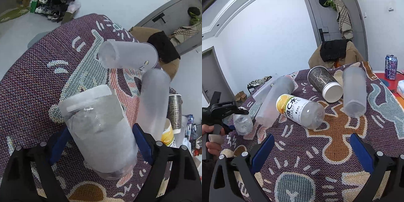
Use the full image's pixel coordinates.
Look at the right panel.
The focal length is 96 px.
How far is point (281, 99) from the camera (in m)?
0.250
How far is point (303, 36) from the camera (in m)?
1.295
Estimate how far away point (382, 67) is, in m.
1.008
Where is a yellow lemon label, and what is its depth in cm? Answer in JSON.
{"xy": [301, 110], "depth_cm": 20.1}
